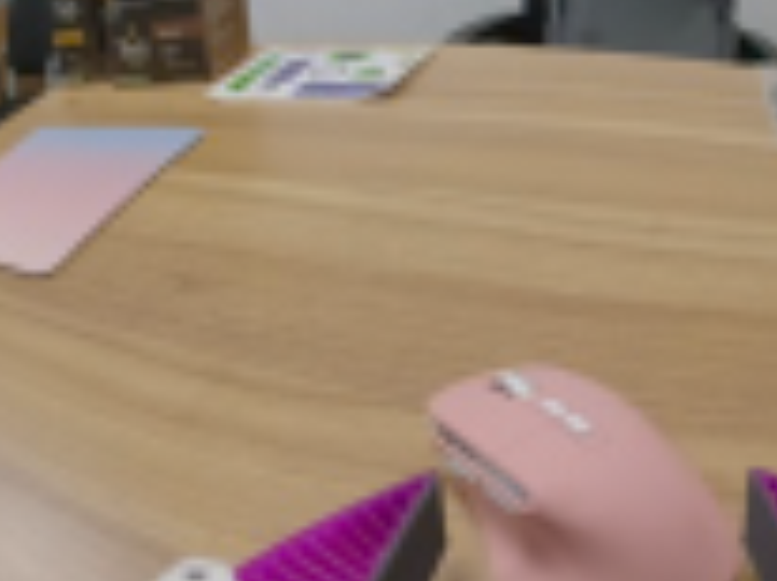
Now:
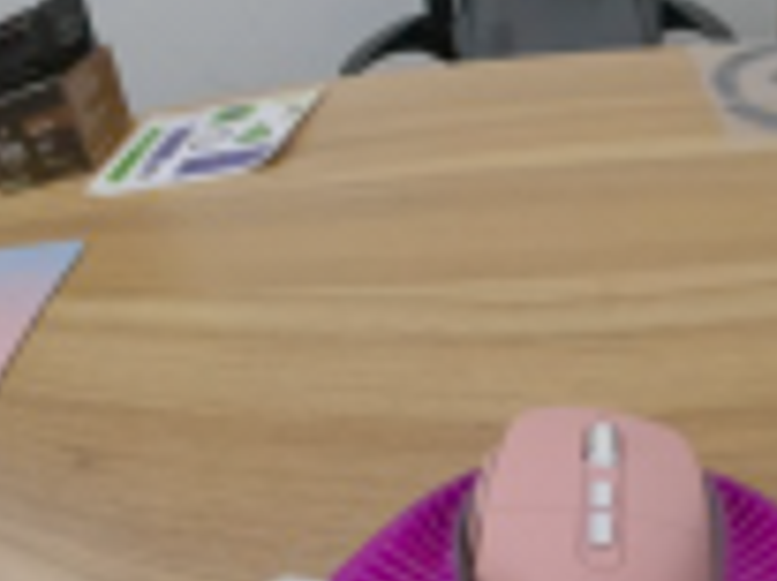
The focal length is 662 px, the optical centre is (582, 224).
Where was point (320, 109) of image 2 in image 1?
[431, 64]
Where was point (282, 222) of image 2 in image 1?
[392, 139]
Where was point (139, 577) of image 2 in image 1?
[225, 369]
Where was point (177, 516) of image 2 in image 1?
[272, 328]
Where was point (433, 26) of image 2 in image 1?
[528, 23]
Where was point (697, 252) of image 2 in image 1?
[734, 209]
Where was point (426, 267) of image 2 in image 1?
[513, 186]
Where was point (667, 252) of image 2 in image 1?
[710, 206]
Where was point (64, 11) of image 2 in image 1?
out of view
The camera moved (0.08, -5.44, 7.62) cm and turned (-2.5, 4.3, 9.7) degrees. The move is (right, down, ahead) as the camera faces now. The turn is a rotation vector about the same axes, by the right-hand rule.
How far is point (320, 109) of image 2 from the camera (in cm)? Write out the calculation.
Same point in image 1: (431, 64)
Lens distortion: too large to triangulate
Depth ~ 52.2 cm
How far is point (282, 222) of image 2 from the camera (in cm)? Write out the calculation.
Same point in image 1: (392, 139)
Lens distortion: too large to triangulate
Depth ~ 38.4 cm
